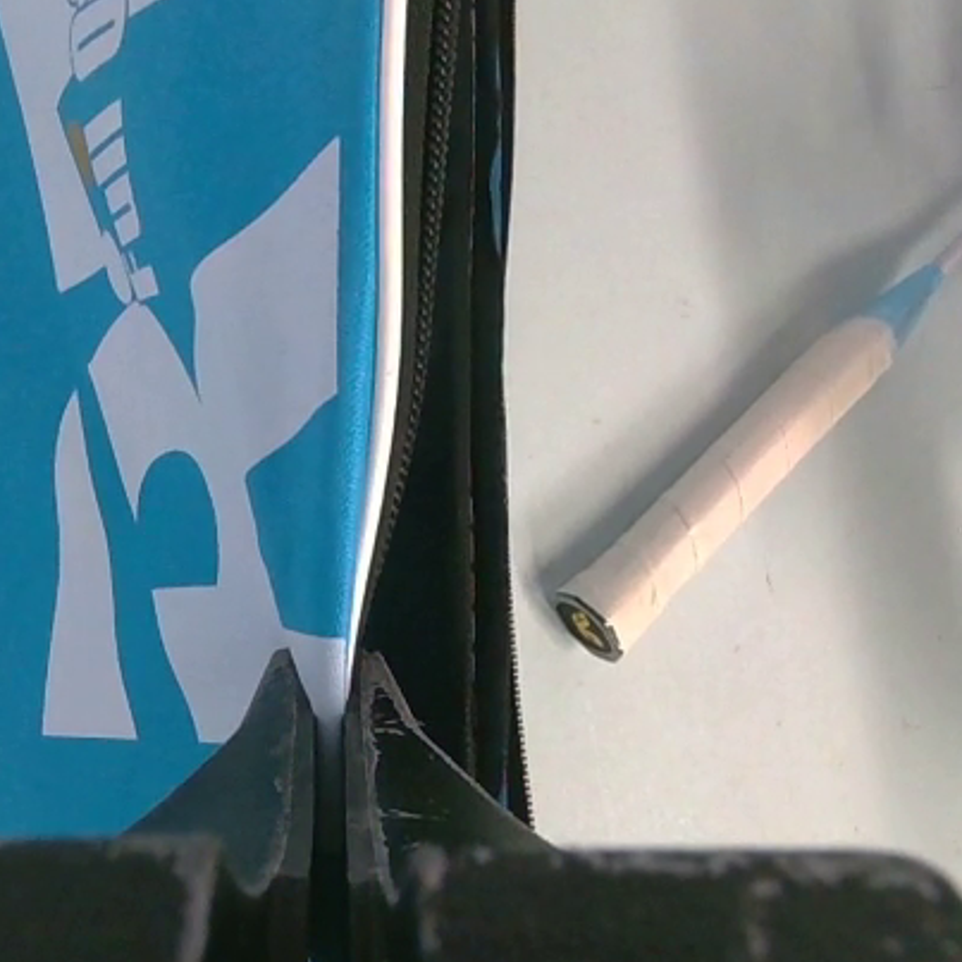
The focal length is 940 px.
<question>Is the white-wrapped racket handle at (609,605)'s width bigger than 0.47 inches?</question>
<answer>yes</answer>
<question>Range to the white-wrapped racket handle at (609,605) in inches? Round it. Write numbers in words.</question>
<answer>twelve inches</answer>
